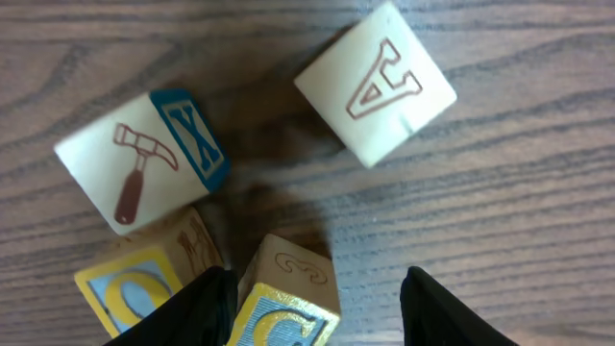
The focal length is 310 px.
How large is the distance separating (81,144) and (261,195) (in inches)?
2.25

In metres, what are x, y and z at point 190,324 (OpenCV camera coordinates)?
(-0.026, 0.033, 0.068)

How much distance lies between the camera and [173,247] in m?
0.09

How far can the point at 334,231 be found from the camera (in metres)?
0.12

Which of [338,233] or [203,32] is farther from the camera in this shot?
[338,233]

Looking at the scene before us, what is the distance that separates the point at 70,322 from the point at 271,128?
121 mm

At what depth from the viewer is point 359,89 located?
0.251ft

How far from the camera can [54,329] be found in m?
0.13

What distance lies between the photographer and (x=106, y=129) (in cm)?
7.8

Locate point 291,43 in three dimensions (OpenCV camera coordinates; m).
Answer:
(-0.005, -0.042, 0.101)

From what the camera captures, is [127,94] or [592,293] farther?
[592,293]

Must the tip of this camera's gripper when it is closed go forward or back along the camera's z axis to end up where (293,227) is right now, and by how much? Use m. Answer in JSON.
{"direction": "forward", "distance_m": 0.025}

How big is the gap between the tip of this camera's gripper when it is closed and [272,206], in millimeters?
33

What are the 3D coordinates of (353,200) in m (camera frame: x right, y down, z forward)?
(0.017, 0.010, 0.117)

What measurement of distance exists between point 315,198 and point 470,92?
6.5cm

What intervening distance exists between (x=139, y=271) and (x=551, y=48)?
14.7cm

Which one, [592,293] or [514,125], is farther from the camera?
[592,293]

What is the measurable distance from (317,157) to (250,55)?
0.04 meters

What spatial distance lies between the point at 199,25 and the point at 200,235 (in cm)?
7.1

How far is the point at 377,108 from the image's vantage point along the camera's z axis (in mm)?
78

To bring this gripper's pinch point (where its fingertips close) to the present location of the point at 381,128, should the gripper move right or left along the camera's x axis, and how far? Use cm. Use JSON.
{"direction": "right", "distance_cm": 2.0}

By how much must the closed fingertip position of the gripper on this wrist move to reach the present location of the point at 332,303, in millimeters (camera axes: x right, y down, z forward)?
(9, 8, 5)

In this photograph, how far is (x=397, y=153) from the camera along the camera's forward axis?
11.2cm

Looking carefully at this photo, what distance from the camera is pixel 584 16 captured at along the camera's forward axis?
9.9 centimetres

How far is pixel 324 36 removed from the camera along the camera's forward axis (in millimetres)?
100
